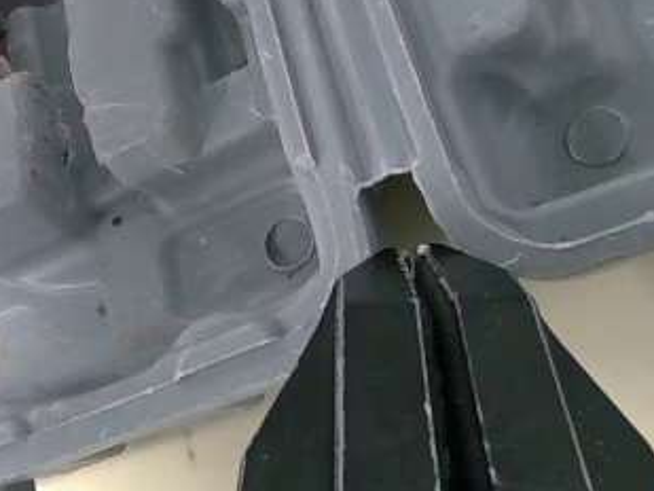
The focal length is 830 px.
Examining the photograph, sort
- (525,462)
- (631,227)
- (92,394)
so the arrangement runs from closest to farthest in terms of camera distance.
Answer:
(525,462) → (631,227) → (92,394)

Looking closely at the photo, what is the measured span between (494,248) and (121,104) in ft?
0.200

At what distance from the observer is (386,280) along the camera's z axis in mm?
88

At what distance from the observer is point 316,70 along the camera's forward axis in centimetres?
10.8

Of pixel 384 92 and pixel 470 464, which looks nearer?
pixel 470 464

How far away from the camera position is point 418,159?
10.0 cm

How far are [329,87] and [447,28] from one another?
0.017 m

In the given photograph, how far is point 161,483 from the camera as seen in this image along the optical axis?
12.4 centimetres

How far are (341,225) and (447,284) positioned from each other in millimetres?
19

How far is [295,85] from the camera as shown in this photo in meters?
0.110

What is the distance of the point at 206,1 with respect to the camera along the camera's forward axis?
0.126 m

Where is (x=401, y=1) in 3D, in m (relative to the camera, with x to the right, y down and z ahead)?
(0.009, -0.032, 0.105)

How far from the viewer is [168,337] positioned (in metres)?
0.122

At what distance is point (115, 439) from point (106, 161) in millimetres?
41

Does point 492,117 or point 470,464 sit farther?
point 492,117

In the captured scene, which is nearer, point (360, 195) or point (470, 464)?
point (470, 464)

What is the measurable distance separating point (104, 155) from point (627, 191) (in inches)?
2.92

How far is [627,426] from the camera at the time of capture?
2.61 inches

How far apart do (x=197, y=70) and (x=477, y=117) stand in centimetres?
4.3

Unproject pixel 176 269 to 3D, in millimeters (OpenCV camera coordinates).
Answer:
(-23, 4, 125)

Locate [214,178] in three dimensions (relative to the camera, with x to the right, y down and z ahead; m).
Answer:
(-0.016, -0.010, 0.118)

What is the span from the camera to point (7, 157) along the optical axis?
131 millimetres

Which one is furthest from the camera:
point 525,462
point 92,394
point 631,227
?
point 92,394
